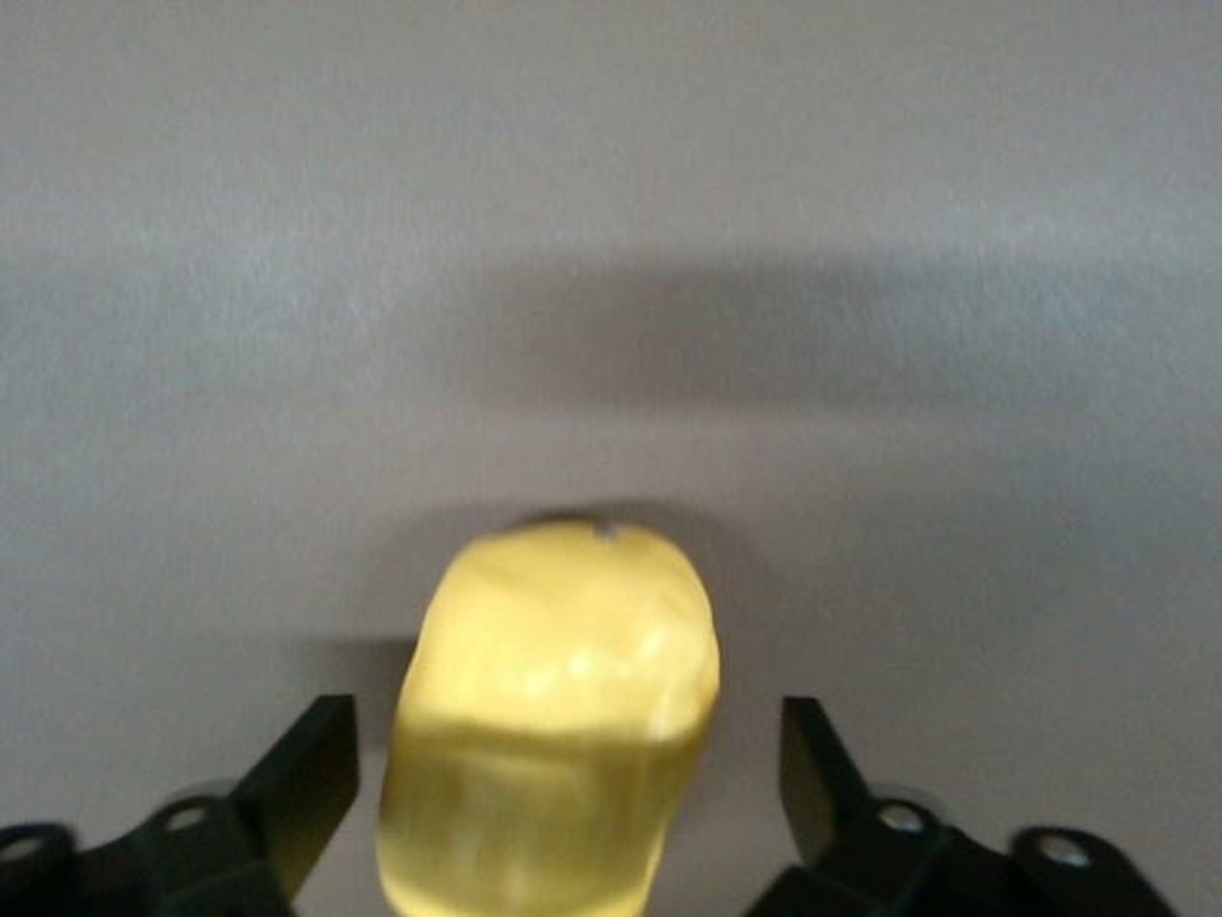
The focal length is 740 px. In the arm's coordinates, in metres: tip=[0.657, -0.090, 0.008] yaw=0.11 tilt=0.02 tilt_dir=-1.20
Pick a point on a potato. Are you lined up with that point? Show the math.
Potato: pixel (554, 705)
Spot straight below the gripper: (570, 746)
Offset right in the picture ≈ 0.000 m
Offset up in the picture ≈ 0.024 m
Picture right, in the arm's axes = (cos(yaw), sin(yaw)) = (cos(0.11), sin(0.11)) = (0.994, 0.110)
Picture up, in the arm's axes = (-sin(yaw), cos(yaw)) = (-0.110, 0.994)
Move = offset right * picture right + offset up * picture up = 0.000 * (0.994, 0.110) + 0.024 * (-0.110, 0.994) = (-0.003, 0.024) m
New position = tip + move = (0.657, -0.090) + (-0.003, 0.024) = (0.654, -0.066) m
Distance to move = sqrt((-0.003)^2 + 0.024^2) = 0.024 m
Lined up (within 0.02 m)? 0.024 >= 0.02, so no
